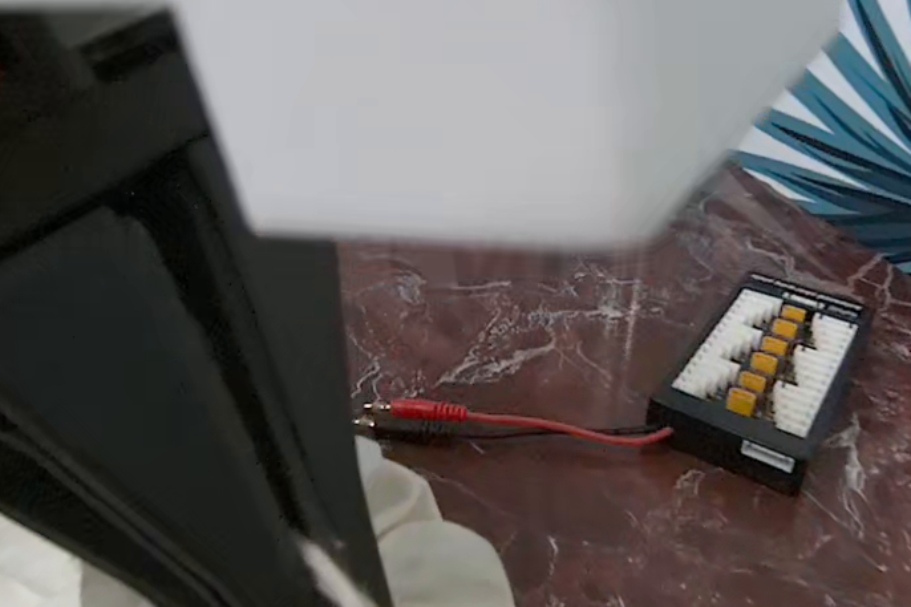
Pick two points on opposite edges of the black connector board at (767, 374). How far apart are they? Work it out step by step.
Physical size ≈ 6.8 cm
Edges: (693, 345), (841, 404)
Apparent size = √((841 − 693)² + (404 − 345)²) = 159 px
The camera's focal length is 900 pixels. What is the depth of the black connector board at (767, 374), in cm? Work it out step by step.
Depth = focal length × physical size ÷ apparent size = 900 × 6.8 ÷ 159 = 38.5 cm
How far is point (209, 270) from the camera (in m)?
0.105
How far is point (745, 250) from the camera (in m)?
0.556
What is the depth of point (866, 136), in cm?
55.6
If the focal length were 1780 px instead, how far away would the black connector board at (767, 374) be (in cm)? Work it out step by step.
Depth = focal length × physical size ÷ apparent size = 1780 × 6.8 ÷ 159 = 76.1 cm
